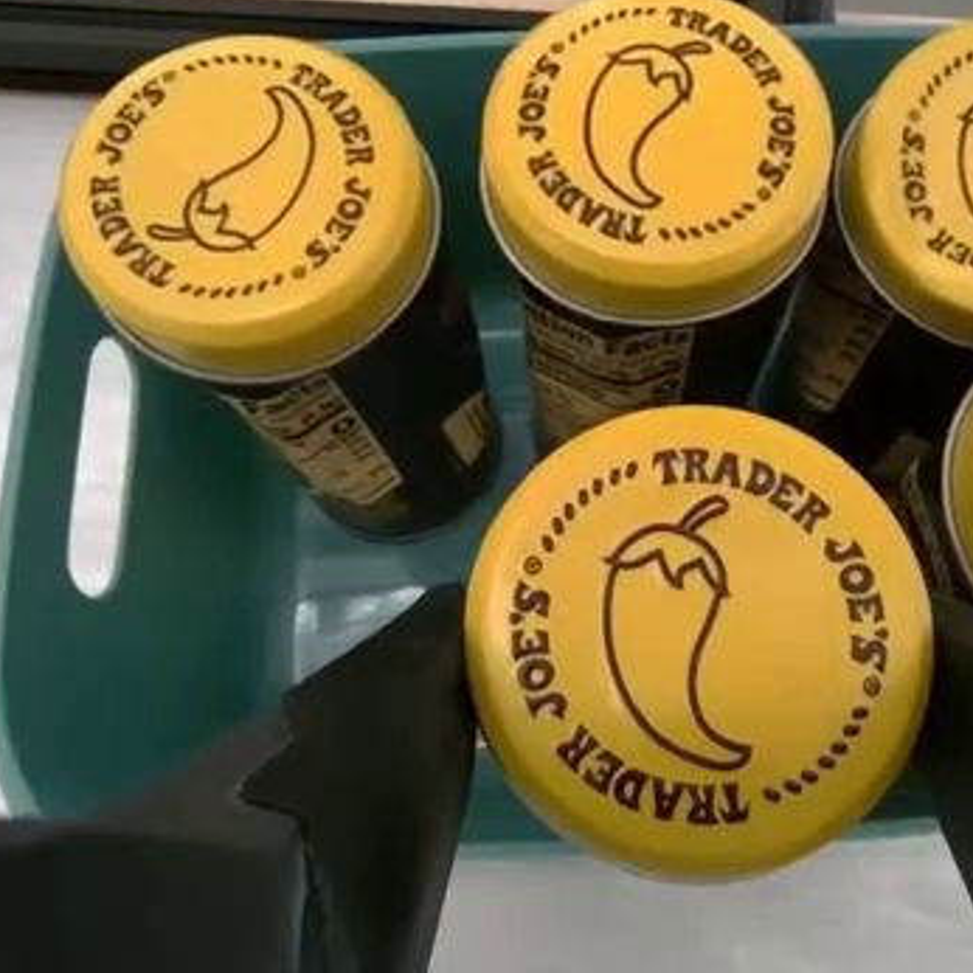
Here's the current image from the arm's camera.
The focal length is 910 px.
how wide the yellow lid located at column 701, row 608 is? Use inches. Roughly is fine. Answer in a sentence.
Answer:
The real width of the yellow lid located at column 701, row 608 is roughly 2 inches.
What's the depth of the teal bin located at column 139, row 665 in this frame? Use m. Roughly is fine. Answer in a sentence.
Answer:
Along the camera's viewing axis, the teal bin located at column 139, row 665 is 0.16 metres out.
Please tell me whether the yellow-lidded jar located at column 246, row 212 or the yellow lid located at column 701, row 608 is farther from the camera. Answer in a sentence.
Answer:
Depth comparison of the yellow-lidded jar located at column 246, row 212 and the yellow lid located at column 701, row 608: the farther is the yellow-lidded jar.
